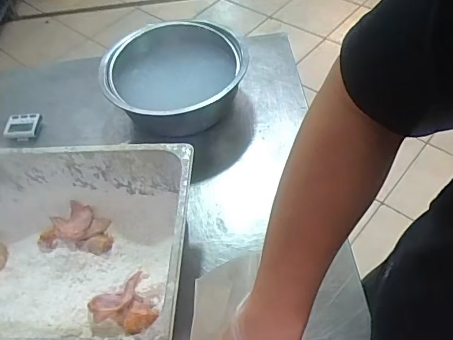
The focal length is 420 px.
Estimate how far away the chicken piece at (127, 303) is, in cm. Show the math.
Opposite edges: (92, 331), (154, 306)
Physical size ≈ 10.4 cm
Apparent size = √((154 - 92)² + (331 - 306)²) = 67 px
Depth = focal length × physical size / apparent size = 420 × 10.4 / 67 = 65.2 cm
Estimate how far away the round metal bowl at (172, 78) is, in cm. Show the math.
Opposite edges: (98, 68), (247, 68)
Physical size ≈ 32.7 cm
Apparent size = 247 - 98 = 149 px
Depth = focal length × physical size / apparent size = 420 × 32.7 / 149 = 92.2 cm
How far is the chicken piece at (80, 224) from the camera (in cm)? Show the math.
Opposite edges: (38, 239), (113, 239)
Physical size ≈ 13.0 cm
Apparent size = 113 - 38 = 75 px
Depth = focal length × physical size / apparent size = 420 × 13.0 / 75 = 72.8 cm
